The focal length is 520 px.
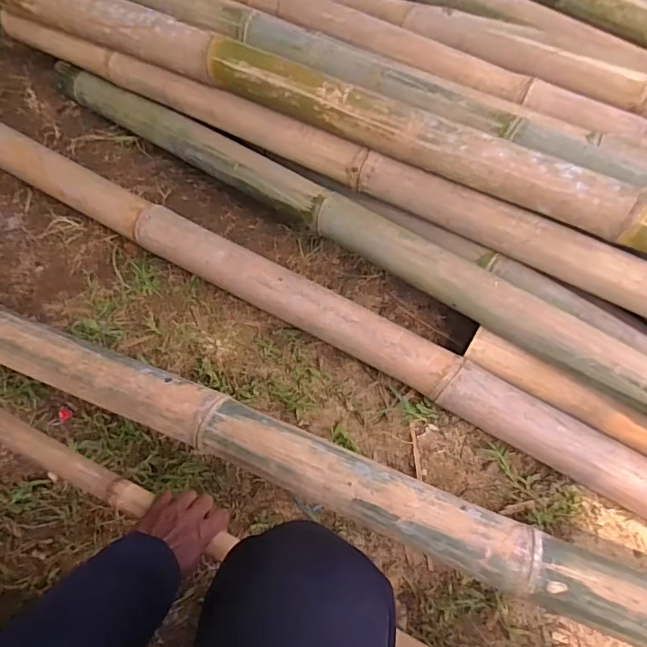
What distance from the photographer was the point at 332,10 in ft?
3.565

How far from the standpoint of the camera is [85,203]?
39.26 inches

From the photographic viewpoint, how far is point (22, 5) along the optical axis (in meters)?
1.065

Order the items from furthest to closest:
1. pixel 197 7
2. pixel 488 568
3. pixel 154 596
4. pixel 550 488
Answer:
pixel 197 7, pixel 550 488, pixel 488 568, pixel 154 596

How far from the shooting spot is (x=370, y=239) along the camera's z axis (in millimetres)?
887

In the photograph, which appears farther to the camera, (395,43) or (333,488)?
(395,43)

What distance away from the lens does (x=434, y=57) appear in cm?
104.2

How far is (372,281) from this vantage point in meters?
1.021

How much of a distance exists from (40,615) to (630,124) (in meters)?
1.117

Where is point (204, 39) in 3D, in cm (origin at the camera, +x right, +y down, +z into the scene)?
(-20.4, -47.2, 94.5)

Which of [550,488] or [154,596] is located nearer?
[154,596]

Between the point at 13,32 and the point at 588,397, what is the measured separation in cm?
132.2

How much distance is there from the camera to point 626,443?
2.554ft

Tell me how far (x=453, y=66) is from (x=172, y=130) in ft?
1.780

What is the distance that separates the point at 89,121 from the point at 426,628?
1.175 meters

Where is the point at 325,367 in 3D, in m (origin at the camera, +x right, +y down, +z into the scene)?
(0.003, 0.084, 0.908)

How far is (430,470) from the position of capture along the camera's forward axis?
2.627 ft

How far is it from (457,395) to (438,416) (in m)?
0.067

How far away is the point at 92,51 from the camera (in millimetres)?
1068

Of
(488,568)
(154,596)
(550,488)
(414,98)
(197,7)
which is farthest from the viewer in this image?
(197,7)

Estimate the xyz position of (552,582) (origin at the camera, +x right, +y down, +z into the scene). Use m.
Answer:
(0.253, 0.289, 0.547)

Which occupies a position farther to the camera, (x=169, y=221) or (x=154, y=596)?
(x=169, y=221)

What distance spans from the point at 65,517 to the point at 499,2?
1.390m
